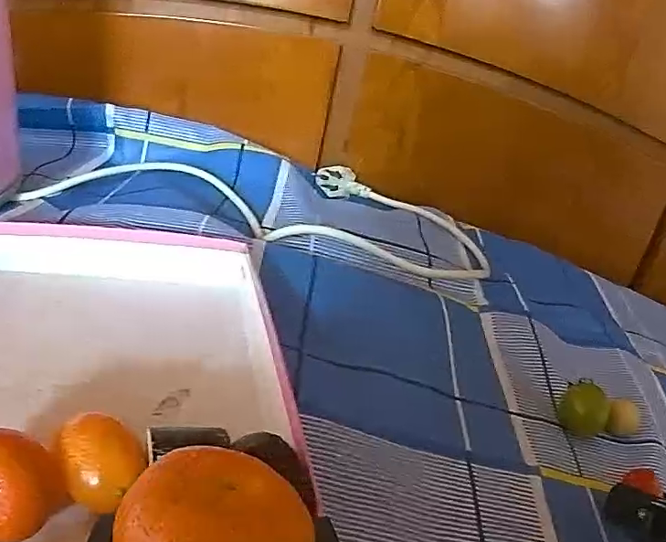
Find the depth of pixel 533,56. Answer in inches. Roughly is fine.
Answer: 19
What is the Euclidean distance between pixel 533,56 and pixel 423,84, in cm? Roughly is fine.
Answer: 12
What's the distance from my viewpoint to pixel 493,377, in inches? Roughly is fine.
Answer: 14
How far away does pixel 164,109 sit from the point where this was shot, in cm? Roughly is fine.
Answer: 51
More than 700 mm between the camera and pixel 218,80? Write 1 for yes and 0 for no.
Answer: 0
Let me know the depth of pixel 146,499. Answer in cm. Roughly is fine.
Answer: 9
